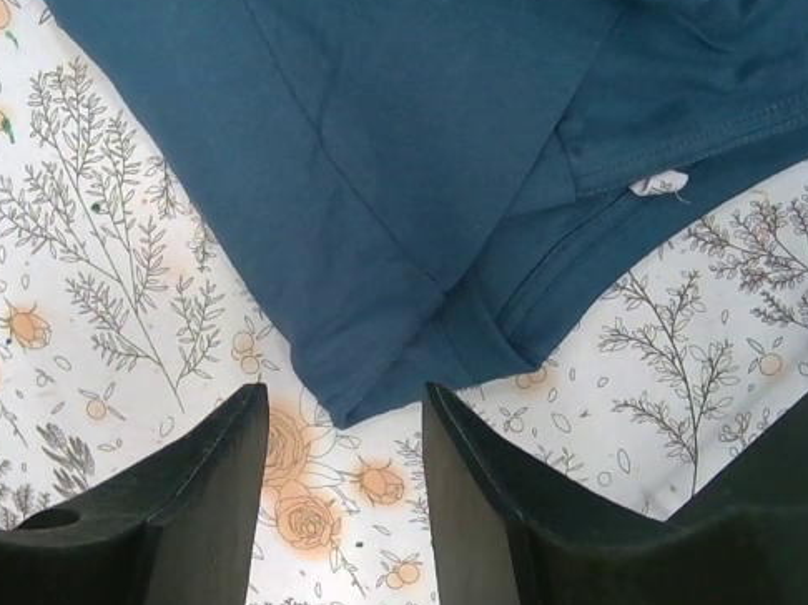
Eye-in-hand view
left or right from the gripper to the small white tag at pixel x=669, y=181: right
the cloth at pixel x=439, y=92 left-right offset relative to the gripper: right: 3 centimeters
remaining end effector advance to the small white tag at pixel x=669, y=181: 11 centimeters
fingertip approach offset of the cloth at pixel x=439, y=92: 14 centimeters
